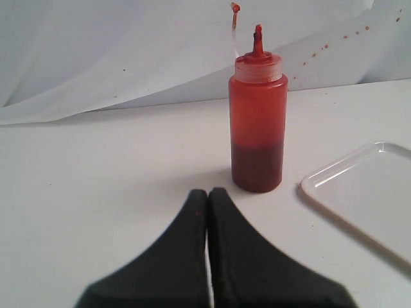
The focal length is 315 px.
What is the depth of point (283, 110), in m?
0.37
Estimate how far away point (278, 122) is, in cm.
36.7
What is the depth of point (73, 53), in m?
0.57
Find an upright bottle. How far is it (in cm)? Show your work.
Position in the image: (257, 138)
Edges: (229, 107), (286, 110)
Apparent span = √((286 - 229)² + (110 - 107)²) = 57 px
Real span ≈ 6.5 cm
Distance from the camera = focal length × real span / apparent span = 315 × 6.5 / 57 = 35.9 cm
